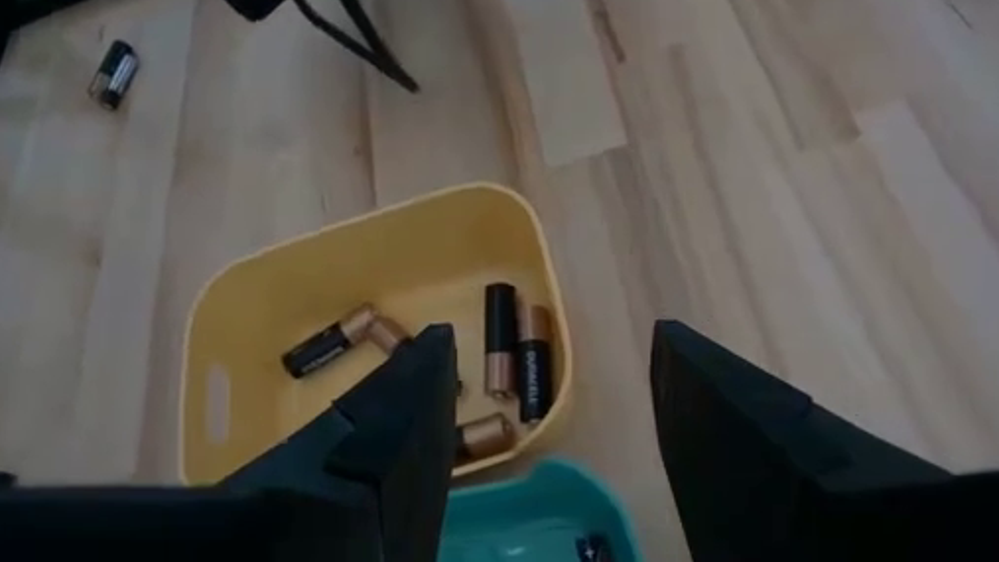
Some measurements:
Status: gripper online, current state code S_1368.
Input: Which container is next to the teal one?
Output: The yellow container is next to the teal one.
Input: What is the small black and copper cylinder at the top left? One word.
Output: Battery
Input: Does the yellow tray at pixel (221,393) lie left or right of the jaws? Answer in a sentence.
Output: To line up with the yellow tray at pixel (221,393), the gripper must shift left.
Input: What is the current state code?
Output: The current state code is S_1368.
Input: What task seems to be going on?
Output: The gripper seems to be sorting batteries into containers.
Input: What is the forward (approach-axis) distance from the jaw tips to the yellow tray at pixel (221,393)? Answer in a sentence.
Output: The along-axis distance from the fingertips to the yellow tray at pixel (221,393) works out to 13.5 centimeters.
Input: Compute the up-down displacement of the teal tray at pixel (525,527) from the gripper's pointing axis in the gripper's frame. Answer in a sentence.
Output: The gripper-frame vertical offset from the gripper line to the teal tray at pixel (525,527) comes out to 13.4 centimeters down.
